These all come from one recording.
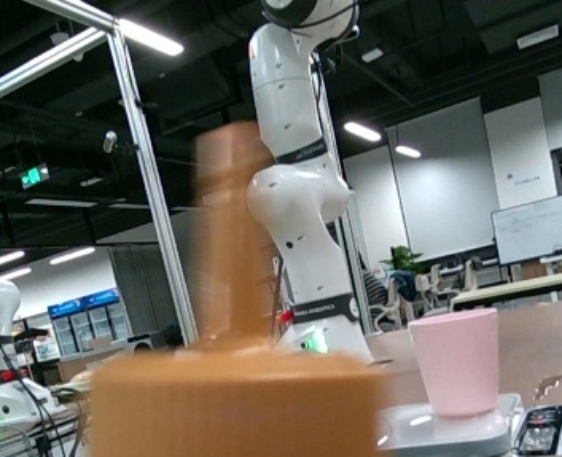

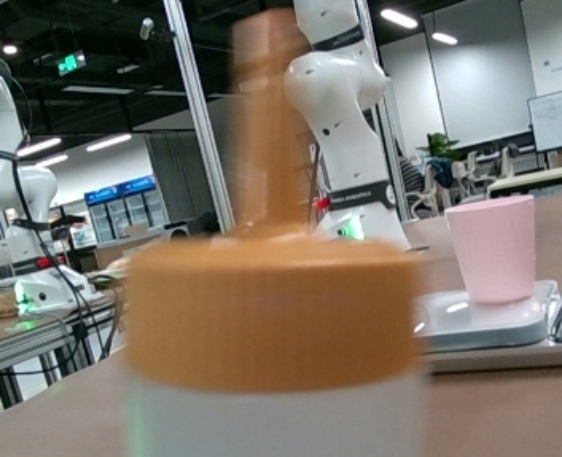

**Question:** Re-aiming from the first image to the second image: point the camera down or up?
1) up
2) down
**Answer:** 2

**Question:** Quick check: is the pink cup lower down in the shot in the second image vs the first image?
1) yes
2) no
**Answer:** 2

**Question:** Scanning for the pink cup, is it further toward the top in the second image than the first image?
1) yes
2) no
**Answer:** 1

